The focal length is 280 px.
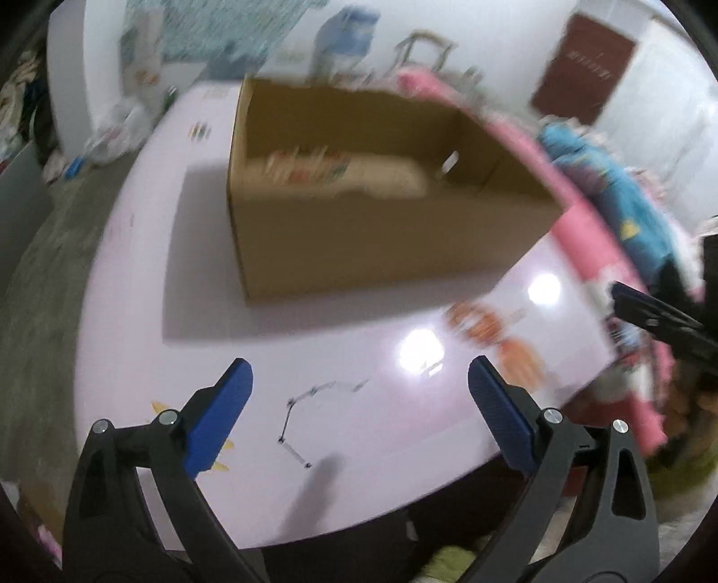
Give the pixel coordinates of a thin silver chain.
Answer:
(286,421)

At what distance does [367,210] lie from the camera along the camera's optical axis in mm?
151

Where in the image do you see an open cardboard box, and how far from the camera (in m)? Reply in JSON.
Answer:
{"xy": [382, 242], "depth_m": 0.183}

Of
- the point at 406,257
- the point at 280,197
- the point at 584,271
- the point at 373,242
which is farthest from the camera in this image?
the point at 584,271

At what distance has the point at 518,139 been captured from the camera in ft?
1.979

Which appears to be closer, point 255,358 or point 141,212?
point 255,358

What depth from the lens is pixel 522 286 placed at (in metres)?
0.294

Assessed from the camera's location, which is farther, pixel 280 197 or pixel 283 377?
pixel 283 377

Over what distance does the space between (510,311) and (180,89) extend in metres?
2.132

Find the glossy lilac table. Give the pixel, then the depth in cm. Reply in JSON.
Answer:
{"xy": [350, 328], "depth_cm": 21.6}

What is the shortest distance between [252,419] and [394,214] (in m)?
0.162

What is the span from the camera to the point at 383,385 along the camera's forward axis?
0.643ft

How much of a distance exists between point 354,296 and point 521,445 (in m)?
0.184

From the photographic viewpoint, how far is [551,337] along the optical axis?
0.857 ft

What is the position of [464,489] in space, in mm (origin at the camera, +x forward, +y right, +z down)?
(168, 84, 167)

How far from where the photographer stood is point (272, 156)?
309mm

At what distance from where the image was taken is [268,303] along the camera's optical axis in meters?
0.209

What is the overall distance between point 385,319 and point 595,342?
312 millimetres

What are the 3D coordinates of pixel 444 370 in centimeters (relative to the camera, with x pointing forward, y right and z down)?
(21.4, 6.9, 7.0)

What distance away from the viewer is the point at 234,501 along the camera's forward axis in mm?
123
